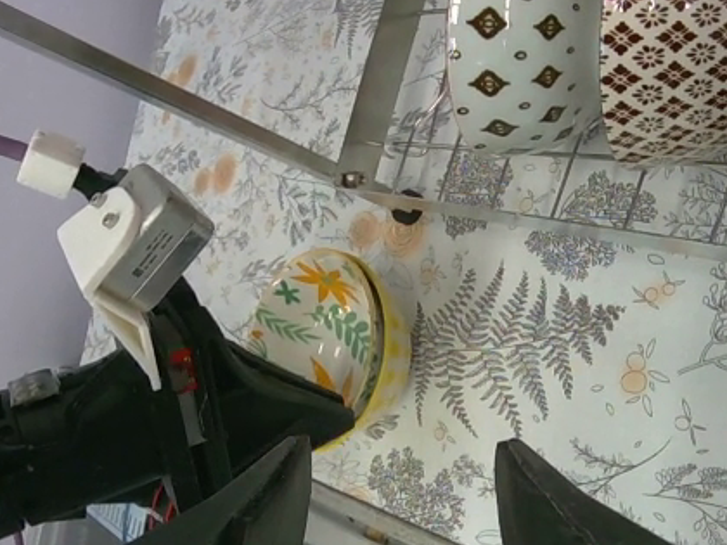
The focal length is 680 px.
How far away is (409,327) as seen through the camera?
0.435 metres

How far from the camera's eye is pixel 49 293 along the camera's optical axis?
2.769 ft

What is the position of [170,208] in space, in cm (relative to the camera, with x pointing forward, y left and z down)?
(23.5, 6.5, -2.1)

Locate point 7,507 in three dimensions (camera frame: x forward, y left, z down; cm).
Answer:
(25.0, 13.0, 8.7)

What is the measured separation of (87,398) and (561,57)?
0.719 feet

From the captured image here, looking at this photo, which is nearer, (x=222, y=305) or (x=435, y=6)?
(x=435, y=6)

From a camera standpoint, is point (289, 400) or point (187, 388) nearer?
point (289, 400)

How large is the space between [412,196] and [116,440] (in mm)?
251

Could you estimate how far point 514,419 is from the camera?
119 mm

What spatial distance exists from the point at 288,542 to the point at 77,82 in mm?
847

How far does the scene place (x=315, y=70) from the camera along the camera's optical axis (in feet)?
1.864

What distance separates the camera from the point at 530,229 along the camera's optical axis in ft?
1.246

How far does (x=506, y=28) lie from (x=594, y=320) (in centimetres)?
15.9

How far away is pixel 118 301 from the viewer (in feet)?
0.793

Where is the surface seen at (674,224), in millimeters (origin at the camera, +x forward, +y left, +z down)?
(321, -150, -23)

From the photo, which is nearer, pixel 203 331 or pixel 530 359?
pixel 203 331

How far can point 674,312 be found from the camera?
12.26 inches

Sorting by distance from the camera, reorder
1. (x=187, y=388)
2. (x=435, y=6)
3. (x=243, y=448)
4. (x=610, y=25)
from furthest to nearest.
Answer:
(x=435, y=6)
(x=187, y=388)
(x=610, y=25)
(x=243, y=448)

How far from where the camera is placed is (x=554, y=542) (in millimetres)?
86

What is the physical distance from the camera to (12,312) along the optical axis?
820 mm

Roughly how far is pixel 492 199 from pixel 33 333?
2.135 ft

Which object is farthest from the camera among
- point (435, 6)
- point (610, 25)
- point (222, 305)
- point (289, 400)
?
point (222, 305)

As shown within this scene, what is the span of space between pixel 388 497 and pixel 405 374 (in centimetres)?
8.0
